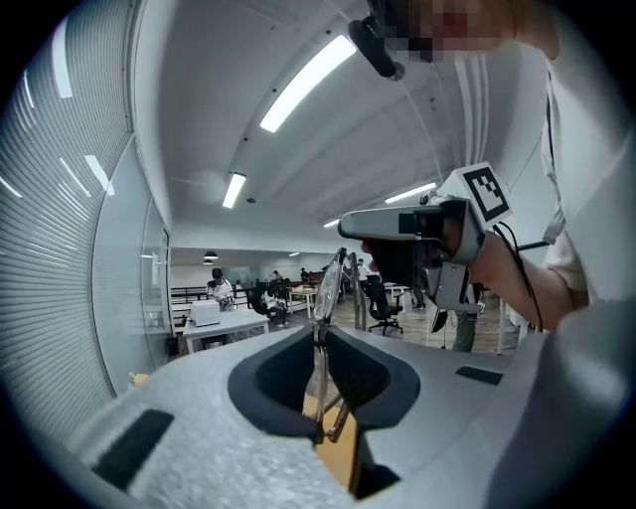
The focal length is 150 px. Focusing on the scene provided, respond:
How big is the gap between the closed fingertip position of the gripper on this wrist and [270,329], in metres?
3.92

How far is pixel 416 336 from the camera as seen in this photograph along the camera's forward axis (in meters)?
2.12

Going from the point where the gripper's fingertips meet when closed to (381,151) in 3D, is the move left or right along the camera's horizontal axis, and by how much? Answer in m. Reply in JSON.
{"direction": "right", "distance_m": 1.355}

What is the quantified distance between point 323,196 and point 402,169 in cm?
237.5

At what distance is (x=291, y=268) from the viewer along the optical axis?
5.55 meters

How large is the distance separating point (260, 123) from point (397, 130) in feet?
8.05

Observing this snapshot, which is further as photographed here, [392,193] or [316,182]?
[392,193]

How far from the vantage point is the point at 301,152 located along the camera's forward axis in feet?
8.92

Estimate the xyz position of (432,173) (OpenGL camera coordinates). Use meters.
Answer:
(3.125, 2.186, -3.187)

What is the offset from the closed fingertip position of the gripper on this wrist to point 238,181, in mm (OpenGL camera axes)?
(-1291, 1229, -2016)

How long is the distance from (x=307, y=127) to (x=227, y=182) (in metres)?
2.21

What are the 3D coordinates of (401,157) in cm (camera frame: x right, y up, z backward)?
(192.5, 220.0, -280.8)

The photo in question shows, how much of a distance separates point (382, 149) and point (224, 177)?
11.475ft

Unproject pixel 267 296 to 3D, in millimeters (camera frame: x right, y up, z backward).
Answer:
(-1336, -1156, -3853)

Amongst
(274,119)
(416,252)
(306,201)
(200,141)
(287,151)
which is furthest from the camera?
(306,201)

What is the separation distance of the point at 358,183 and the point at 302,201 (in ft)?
5.94

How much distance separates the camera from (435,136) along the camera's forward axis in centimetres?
208.5

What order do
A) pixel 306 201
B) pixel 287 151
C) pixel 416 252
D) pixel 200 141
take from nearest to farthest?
pixel 416 252 < pixel 200 141 < pixel 287 151 < pixel 306 201

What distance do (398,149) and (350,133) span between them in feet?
3.84

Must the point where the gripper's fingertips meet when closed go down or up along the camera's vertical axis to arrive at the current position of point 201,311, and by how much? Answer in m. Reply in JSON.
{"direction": "down", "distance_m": 0.616}

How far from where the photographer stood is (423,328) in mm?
2336

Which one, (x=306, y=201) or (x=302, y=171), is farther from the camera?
(x=306, y=201)

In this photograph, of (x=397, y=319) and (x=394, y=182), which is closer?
(x=397, y=319)

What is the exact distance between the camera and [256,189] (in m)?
3.75

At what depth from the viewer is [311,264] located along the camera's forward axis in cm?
571.6

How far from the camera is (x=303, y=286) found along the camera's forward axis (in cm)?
496.4

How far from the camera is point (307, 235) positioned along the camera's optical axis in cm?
561.1
